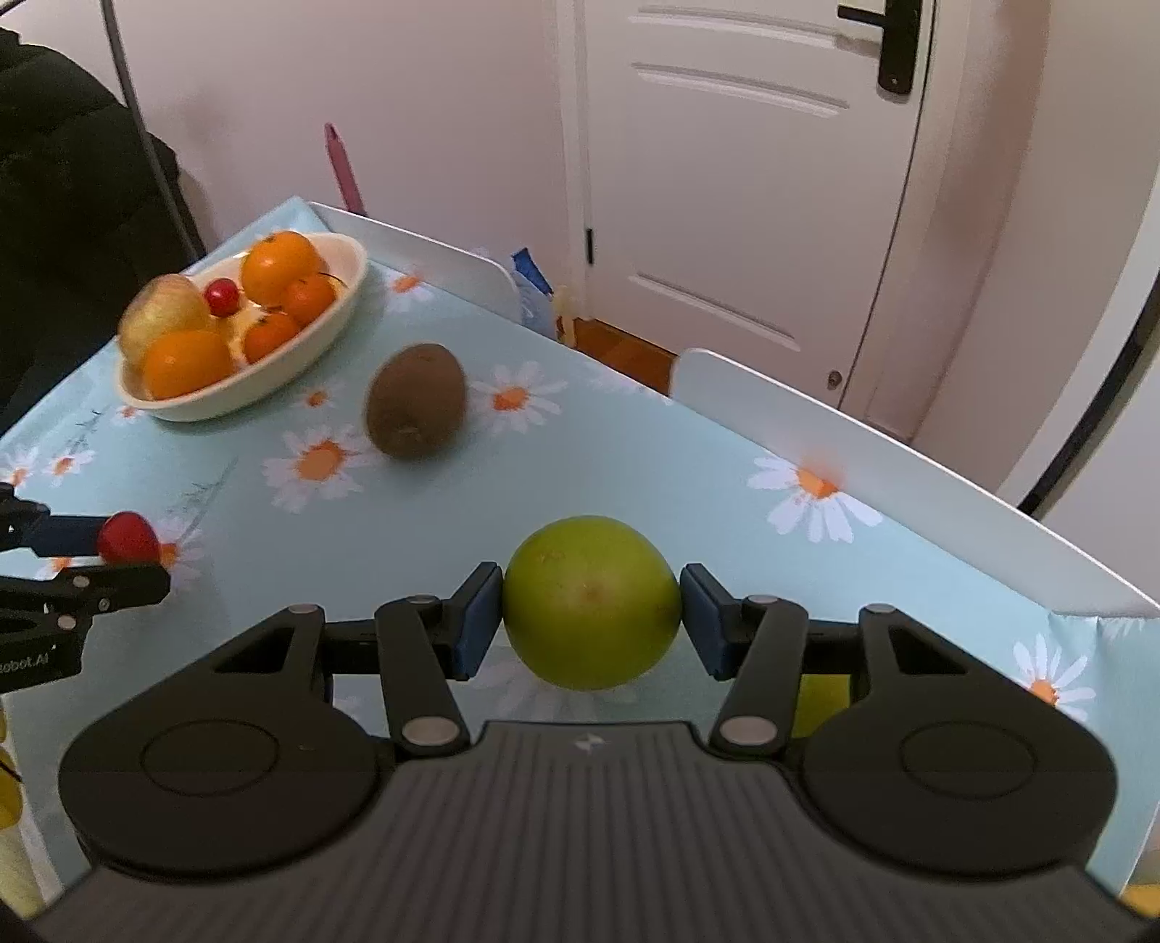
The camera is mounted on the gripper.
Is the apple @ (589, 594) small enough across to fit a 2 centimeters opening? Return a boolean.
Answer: false
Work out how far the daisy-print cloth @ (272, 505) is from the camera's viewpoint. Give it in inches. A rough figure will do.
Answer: Maybe 9 inches.
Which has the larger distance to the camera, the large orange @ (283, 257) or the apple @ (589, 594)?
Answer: The large orange.
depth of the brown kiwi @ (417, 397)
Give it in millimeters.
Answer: Roughly 230 millimeters from the viewpoint.
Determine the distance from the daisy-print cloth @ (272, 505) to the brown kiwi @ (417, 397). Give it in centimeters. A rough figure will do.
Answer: It's about 9 centimeters.
